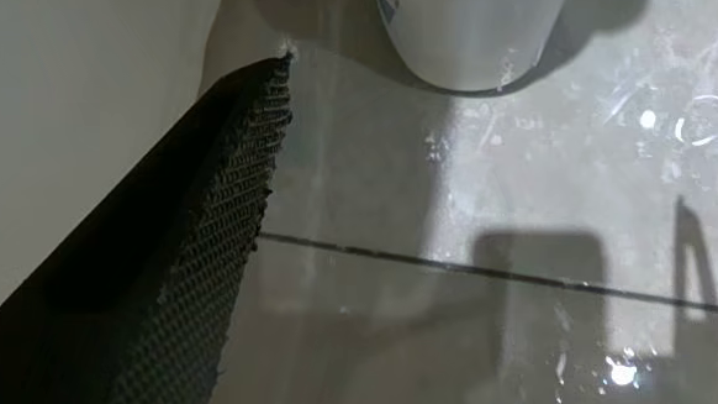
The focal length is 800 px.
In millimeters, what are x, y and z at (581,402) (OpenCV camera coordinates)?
(70, 63, 247)

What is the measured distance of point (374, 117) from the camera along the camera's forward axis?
26.1cm

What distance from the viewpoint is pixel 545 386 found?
0.248 meters

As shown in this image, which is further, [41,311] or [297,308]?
[297,308]

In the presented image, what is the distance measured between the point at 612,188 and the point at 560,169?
0.061 feet

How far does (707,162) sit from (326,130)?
12.9cm

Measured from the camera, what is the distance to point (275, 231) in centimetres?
26.0

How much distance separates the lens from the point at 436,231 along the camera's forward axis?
0.255 metres

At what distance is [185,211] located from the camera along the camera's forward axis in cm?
9.5

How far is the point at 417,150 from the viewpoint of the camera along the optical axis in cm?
25.9

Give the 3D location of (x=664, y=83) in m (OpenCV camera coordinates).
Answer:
(0.104, -0.040, 0.258)

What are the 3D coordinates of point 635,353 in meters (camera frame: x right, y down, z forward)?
(0.088, 0.049, 0.247)

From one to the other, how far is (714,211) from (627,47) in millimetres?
63

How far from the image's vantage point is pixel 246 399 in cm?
25.3

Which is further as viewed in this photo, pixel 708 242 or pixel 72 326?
pixel 708 242

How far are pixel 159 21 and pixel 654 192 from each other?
16.5 cm

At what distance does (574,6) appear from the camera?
0.261 m

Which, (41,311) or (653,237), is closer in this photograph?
(41,311)

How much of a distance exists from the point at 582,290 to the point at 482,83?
74 millimetres

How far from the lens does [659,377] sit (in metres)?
0.246

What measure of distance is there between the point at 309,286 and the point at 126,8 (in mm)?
97
